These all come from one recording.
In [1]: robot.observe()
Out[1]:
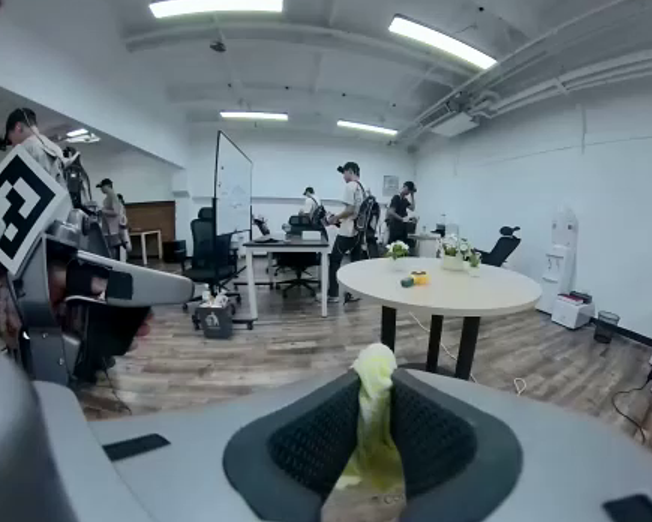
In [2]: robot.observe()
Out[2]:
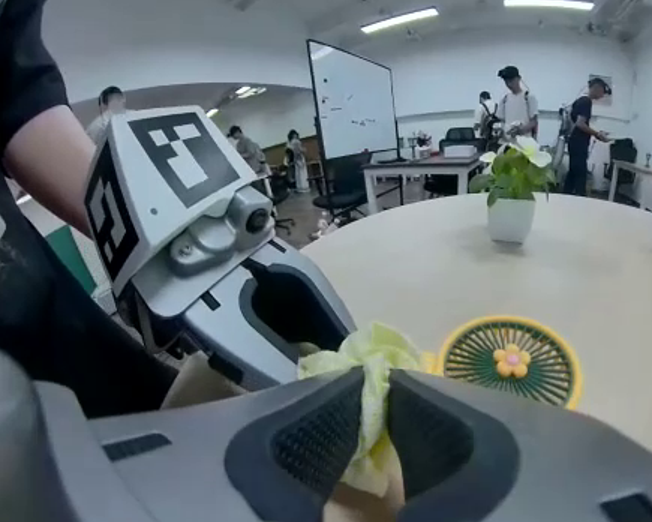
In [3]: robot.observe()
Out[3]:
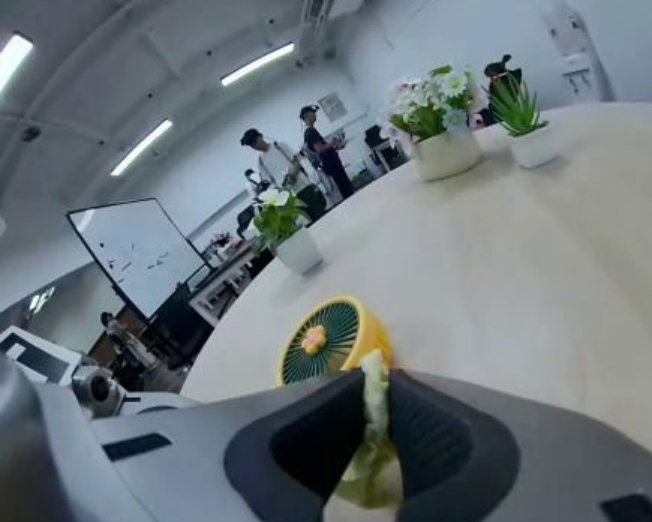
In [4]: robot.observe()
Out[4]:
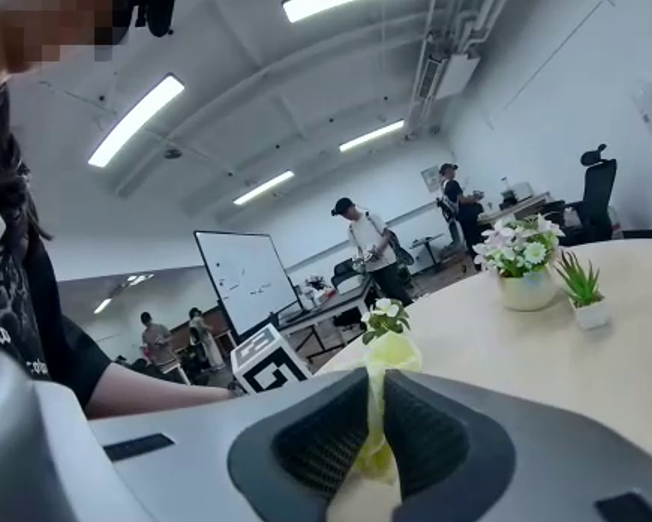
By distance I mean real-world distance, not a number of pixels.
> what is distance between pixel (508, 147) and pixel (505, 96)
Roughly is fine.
81 centimeters
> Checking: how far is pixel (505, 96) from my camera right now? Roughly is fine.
214 centimeters
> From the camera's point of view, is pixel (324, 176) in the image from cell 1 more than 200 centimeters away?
Yes
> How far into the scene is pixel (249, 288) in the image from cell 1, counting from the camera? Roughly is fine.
234 centimeters
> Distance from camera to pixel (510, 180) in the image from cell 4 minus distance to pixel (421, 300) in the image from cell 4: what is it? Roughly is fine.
207 centimeters
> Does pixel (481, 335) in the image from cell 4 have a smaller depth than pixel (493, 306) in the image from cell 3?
No
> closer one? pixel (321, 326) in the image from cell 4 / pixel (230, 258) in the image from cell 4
Pixel (230, 258) in the image from cell 4
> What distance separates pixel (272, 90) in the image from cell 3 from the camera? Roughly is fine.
412 centimeters
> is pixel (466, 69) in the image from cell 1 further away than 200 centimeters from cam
Yes
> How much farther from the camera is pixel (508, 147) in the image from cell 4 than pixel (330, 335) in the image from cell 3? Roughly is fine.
244 centimeters
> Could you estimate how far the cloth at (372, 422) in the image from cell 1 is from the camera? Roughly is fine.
9 centimeters
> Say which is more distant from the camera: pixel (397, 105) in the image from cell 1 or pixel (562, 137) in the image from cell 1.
Pixel (397, 105) in the image from cell 1
